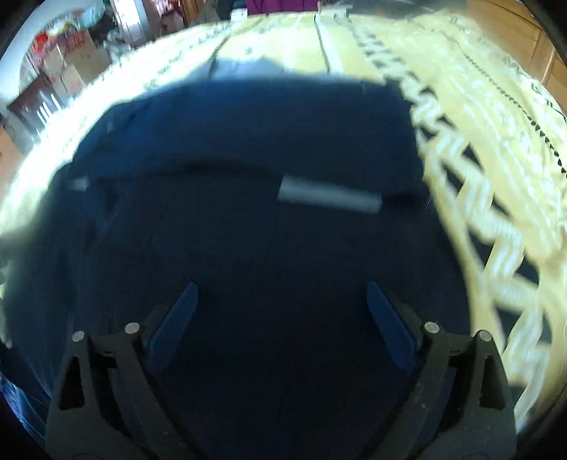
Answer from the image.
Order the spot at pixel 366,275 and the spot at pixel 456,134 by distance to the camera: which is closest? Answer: The spot at pixel 366,275.
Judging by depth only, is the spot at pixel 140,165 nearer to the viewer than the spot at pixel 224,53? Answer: Yes.
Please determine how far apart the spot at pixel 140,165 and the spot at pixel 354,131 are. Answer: 22.8 centimeters.
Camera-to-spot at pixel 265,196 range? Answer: 16.5 centimeters.
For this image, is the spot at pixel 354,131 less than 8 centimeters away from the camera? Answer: No.
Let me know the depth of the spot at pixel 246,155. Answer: 18.3 centimeters.
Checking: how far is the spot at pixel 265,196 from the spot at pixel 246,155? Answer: 4.7 centimeters.
